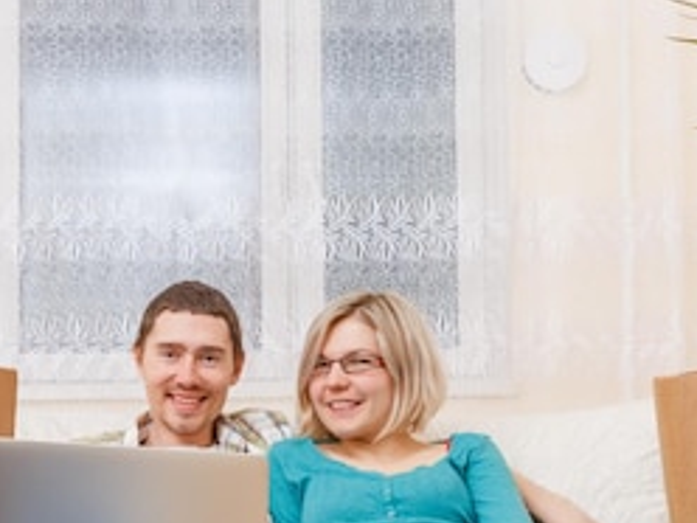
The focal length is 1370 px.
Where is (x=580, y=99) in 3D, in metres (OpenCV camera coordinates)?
(0.46, -0.32, 2.83)

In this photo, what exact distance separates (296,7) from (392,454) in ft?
3.99

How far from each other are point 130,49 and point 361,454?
1215 millimetres

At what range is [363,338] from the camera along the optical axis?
182 centimetres

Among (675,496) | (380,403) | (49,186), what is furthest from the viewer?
(49,186)

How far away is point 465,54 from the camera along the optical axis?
2.81 meters

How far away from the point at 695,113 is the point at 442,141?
52 cm

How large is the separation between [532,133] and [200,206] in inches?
26.6

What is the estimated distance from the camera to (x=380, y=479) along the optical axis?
1.76 meters

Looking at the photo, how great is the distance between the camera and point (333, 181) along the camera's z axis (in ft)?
8.96

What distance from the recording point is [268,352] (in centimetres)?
268

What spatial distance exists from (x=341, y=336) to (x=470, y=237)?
0.95 meters

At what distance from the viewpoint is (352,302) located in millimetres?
1855

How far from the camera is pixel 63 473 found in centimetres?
136

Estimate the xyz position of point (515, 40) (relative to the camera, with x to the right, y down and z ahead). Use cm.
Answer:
(33, -44, 283)

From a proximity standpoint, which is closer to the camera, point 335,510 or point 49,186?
point 335,510

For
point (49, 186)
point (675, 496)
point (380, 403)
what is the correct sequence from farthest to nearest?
point (49, 186)
point (380, 403)
point (675, 496)

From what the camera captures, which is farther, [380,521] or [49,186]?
[49,186]

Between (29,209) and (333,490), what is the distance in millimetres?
1178

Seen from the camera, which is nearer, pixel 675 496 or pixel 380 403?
pixel 675 496

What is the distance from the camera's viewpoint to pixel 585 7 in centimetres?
286

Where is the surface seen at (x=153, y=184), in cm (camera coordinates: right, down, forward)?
(-39, -15, 271)

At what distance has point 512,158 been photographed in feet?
9.17
